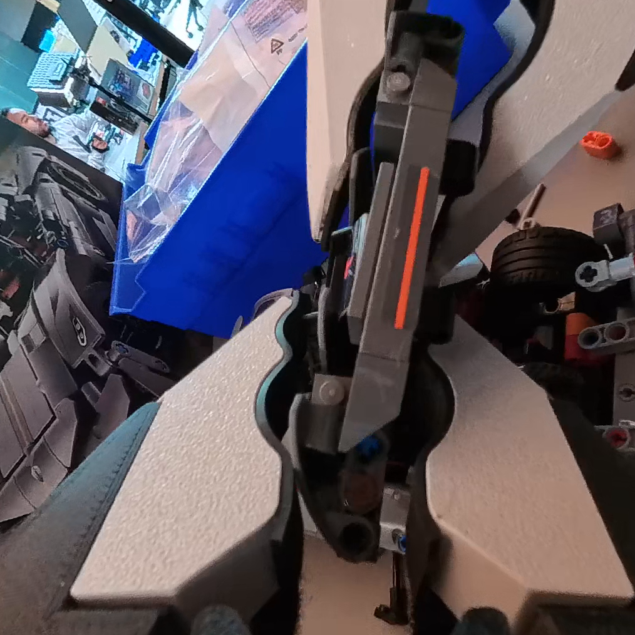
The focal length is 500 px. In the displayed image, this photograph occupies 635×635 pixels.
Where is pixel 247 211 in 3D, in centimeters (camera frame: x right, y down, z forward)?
(-4.0, -6.3, 31.6)

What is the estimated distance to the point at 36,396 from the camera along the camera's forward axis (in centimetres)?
32.7

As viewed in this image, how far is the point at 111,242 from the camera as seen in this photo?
0.437 metres

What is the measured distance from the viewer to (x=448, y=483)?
74 mm

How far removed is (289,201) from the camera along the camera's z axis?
1.045 feet

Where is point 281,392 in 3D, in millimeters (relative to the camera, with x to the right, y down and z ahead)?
(-7, 16, 103)

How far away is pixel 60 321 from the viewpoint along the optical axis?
36.5 centimetres

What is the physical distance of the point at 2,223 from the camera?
37.7 centimetres

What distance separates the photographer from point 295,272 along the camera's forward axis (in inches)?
14.22

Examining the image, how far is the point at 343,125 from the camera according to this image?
123mm

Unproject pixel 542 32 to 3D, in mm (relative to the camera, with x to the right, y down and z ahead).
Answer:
(48, -59, 106)

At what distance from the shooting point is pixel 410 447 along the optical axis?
10.4 cm
